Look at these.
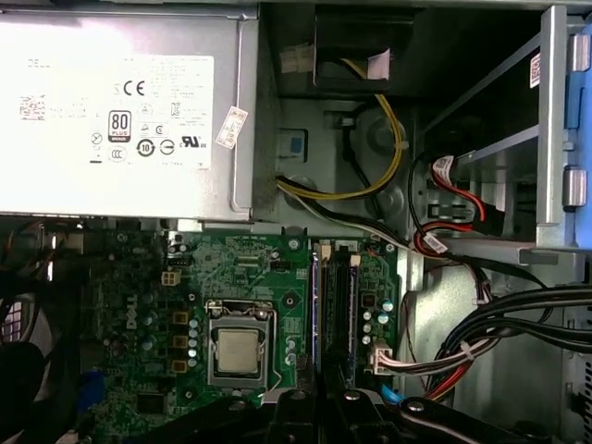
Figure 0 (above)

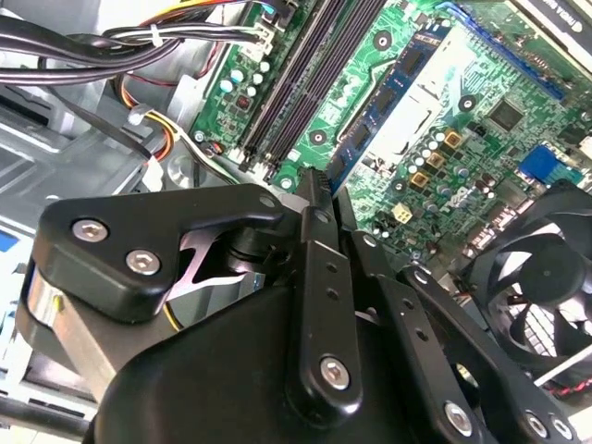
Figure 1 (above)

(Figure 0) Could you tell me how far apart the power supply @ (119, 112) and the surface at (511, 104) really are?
Around 0.166m
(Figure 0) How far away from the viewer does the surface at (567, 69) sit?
Around 0.131m
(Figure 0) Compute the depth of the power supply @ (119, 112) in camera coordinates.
Around 0.138m
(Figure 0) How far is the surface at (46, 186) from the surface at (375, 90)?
Around 0.131m
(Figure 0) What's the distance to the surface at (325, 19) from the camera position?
Around 0.136m
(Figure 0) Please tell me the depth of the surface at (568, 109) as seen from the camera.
Around 0.131m
